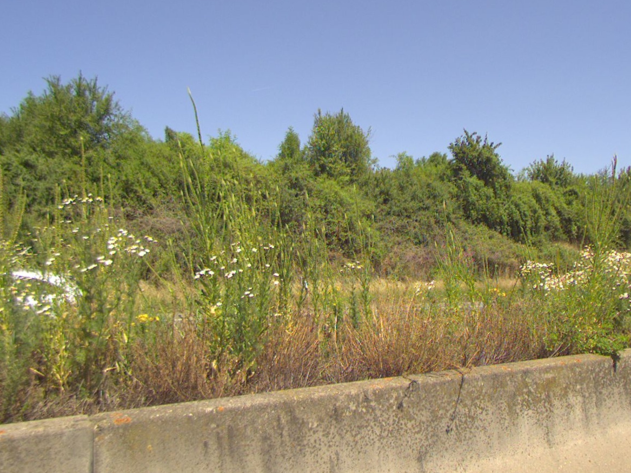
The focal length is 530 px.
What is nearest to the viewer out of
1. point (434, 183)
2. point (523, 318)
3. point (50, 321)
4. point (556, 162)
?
point (50, 321)

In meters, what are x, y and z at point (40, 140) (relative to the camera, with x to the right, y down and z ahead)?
(-13.67, -4.57, 27.17)

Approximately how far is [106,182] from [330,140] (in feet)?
46.7

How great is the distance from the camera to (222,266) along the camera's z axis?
2.75 metres

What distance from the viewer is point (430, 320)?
3790 mm

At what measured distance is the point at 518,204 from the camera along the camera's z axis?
3685 cm

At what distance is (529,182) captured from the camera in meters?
40.9

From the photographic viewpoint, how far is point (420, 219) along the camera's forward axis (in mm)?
32265

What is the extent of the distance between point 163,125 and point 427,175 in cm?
1857

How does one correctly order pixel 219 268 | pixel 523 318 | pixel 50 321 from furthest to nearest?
1. pixel 523 318
2. pixel 50 321
3. pixel 219 268

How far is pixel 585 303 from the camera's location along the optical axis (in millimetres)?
3927

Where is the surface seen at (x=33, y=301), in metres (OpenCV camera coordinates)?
(-1.47, 0.33, 2.83)

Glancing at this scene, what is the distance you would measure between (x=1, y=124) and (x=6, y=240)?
26.7 metres

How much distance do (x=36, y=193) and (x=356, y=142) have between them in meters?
34.2

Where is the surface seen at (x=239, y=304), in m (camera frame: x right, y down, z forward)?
(-0.39, 0.34, 2.78)

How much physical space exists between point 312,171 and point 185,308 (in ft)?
102

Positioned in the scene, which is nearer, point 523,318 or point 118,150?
point 523,318

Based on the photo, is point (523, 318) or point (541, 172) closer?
point (523, 318)

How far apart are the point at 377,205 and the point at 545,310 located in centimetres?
2820

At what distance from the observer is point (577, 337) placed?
3.81 metres

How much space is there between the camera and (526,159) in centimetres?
4552

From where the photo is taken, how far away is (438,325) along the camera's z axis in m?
3.70

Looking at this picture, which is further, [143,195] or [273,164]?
[273,164]
